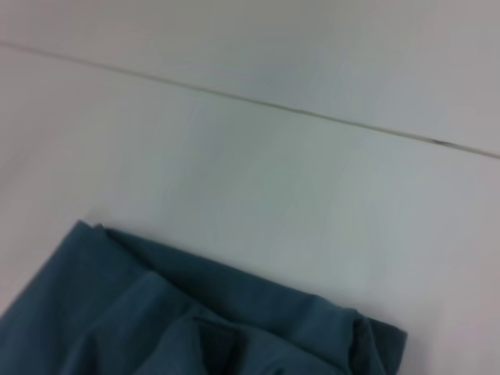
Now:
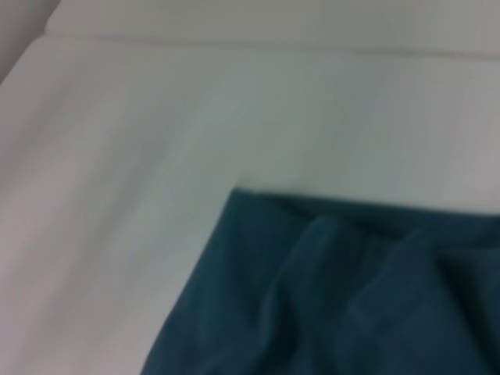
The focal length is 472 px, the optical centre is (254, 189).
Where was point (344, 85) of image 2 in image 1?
[220, 124]
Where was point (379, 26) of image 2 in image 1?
[260, 72]
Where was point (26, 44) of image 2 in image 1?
out of view
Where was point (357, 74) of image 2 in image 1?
[233, 115]
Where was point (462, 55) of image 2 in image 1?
[327, 114]
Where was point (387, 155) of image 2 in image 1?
[247, 199]
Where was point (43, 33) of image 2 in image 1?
out of view
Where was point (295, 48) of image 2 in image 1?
[180, 79]
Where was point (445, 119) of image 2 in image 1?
[303, 171]
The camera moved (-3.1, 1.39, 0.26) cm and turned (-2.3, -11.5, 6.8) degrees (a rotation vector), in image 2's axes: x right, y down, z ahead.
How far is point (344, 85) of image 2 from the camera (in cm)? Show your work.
Match in image 1: (220, 124)
Lens distortion: small
With the camera's turn undone = (220, 124) rotated by (2.3, 11.5, -6.8) degrees = (306, 103)
Disparity in x = 306 - 344 = -38 px
Pixels from centre = 306 - 254 = 52 px
Depth = (focal length * move right - pixels from centre * move ahead) / disparity = (472 * (-3.1) - 52 * 0.26) / (-38) = (-1463.2 - 13.52) / (-38) = -1476.72 / (-38) = 38.9 cm
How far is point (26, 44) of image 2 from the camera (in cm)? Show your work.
Match in image 1: out of view, so can't triangulate
Estimated depth: about 72.0 cm
